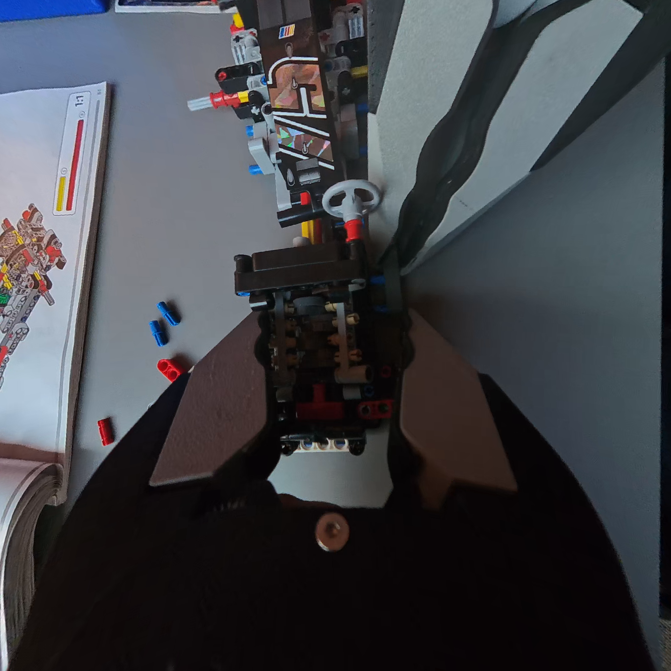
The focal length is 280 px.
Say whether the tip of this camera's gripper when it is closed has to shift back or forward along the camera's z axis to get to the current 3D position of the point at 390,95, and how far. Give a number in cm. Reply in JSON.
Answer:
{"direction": "back", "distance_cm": 5.9}

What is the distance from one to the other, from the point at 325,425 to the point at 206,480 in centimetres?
6.5

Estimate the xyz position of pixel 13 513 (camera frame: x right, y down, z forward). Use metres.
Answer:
(-0.167, 0.092, 0.146)

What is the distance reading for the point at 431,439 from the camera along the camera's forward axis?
0.07 m

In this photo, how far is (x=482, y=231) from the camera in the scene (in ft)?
0.49

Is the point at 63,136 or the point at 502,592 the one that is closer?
the point at 502,592

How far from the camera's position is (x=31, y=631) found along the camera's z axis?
0.138 ft

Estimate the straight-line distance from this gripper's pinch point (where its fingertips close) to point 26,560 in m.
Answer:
0.22

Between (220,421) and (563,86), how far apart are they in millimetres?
143

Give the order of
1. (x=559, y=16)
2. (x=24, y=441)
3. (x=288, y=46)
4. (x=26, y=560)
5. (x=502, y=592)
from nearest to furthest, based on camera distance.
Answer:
(x=502, y=592) < (x=559, y=16) < (x=288, y=46) < (x=26, y=560) < (x=24, y=441)

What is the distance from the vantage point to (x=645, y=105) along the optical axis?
0.14 m

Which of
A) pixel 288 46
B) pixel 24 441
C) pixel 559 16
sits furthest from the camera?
pixel 24 441

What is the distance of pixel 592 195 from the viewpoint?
0.473 feet

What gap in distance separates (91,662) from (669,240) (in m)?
0.25

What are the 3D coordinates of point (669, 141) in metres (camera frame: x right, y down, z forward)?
(0.175, -0.101, 0.147)

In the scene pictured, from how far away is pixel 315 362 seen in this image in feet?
0.41

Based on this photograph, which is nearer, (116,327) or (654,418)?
(654,418)

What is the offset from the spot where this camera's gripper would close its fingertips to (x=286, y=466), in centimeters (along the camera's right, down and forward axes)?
(-2.7, 8.7, 0.3)

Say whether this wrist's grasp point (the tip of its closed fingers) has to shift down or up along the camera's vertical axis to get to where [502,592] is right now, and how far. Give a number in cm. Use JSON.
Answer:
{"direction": "down", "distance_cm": 5.4}

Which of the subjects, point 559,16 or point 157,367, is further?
point 157,367

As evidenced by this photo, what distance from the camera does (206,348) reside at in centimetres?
16.8

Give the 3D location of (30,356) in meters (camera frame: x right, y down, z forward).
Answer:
(-0.192, 0.013, 0.177)

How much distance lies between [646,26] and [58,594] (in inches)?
7.29

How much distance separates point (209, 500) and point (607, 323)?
0.18m

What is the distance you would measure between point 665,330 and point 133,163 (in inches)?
12.67

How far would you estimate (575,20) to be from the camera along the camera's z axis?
0.08m

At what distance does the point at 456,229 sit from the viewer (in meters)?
0.12
